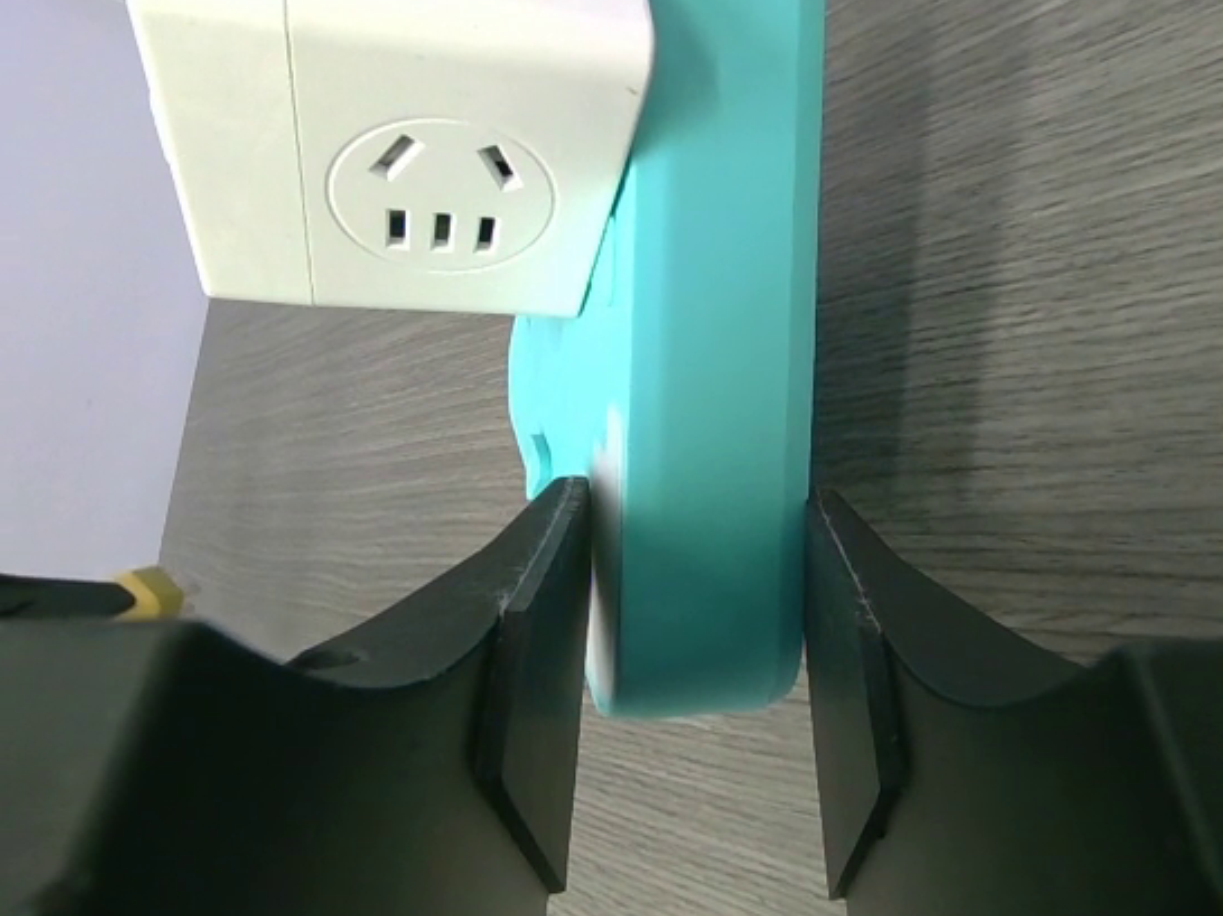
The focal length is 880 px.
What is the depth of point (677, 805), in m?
0.20
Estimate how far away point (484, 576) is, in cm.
10.1
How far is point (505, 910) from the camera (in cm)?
8.4
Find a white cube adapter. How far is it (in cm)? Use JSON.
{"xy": [397, 61], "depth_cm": 10.5}
